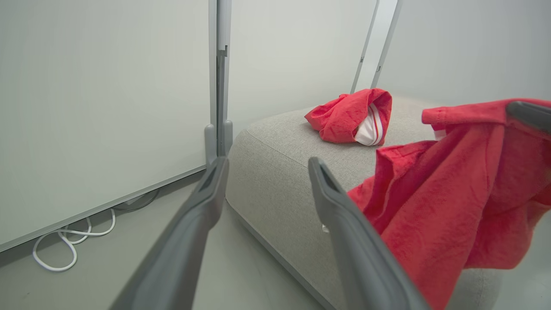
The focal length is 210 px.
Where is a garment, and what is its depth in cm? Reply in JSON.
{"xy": [351, 119], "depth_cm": 39.6}
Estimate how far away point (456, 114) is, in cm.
15.9
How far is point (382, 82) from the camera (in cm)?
126.1
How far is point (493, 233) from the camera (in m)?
0.158
